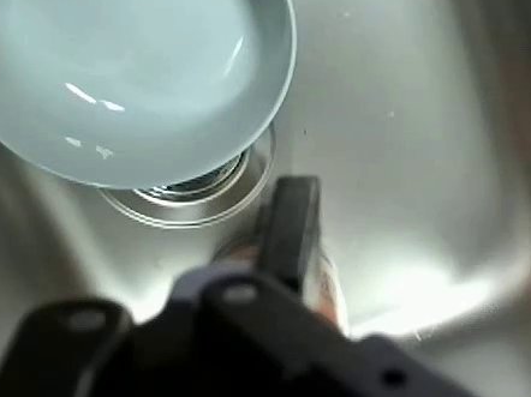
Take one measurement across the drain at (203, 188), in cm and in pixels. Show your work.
Real span ~ 9.6 cm
Edge pixels: (131, 216), (269, 164)
Span in pixels = sqrt((269 - 131)**2 + (216 - 164)**2) = 147 px
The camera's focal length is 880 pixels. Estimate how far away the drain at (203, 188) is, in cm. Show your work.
Depth = focal length * real span / span in pixels = 880 * 9.6 / 147 = 57.5 cm
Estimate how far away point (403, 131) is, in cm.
57.4
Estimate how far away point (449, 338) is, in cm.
63.0
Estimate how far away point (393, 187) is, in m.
0.587
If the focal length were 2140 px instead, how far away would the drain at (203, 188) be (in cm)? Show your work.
Depth = focal length * real span / span in pixels = 2140 * 9.6 / 147 = 139.8 cm
